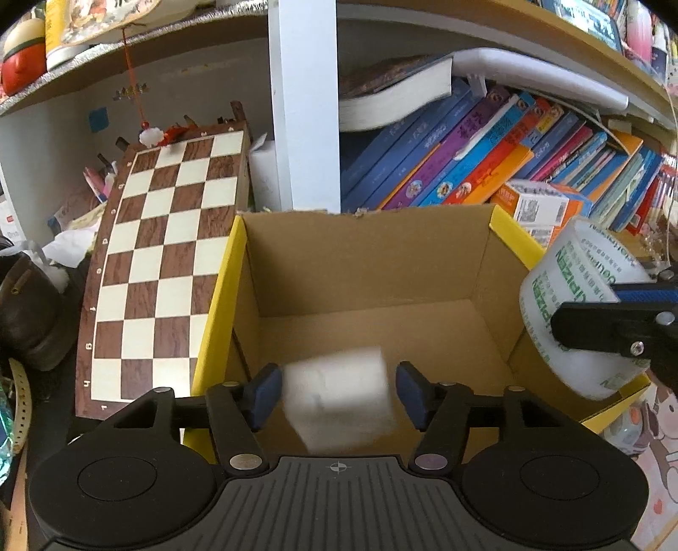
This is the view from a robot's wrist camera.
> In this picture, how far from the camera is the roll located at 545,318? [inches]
4.4
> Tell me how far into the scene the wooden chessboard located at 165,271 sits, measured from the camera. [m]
0.222
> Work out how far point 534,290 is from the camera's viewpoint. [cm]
12.0
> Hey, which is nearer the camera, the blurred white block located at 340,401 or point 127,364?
point 127,364
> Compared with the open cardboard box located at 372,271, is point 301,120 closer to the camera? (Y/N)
Y
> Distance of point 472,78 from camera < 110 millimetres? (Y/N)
N
